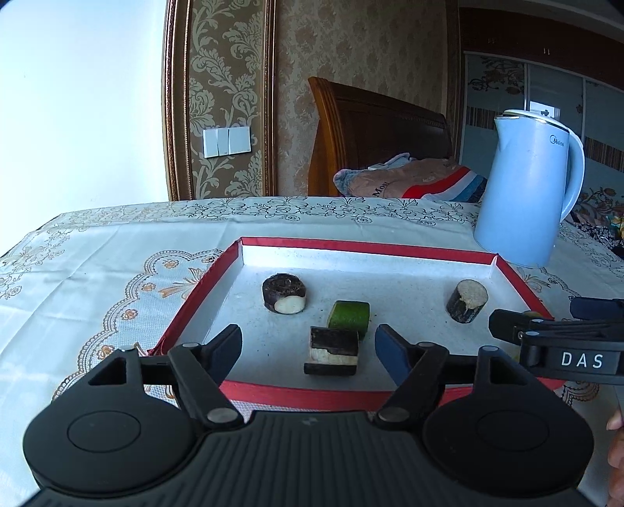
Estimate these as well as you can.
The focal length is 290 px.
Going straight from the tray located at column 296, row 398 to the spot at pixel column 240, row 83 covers 958 millimeters.
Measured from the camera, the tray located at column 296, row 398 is 163 millimeters away.
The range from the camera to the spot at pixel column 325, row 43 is 1062 millimeters.
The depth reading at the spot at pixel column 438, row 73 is 2078 millimeters.
